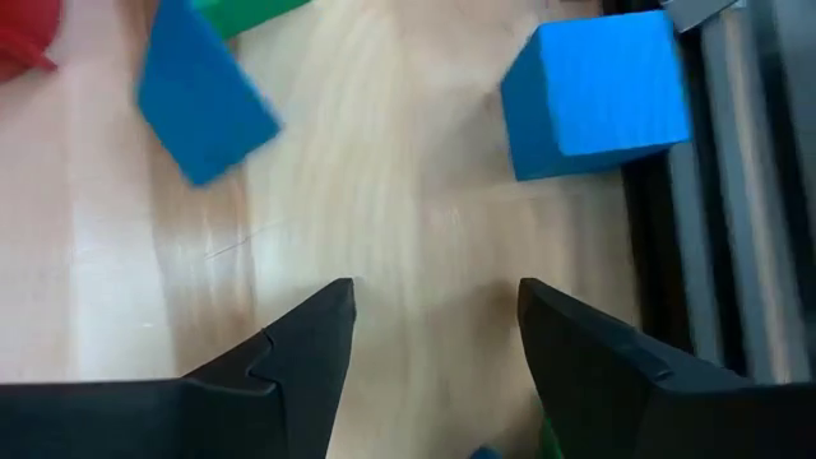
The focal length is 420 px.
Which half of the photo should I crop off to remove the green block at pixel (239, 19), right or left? left
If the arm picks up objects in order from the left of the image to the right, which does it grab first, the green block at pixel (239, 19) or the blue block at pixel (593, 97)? the green block
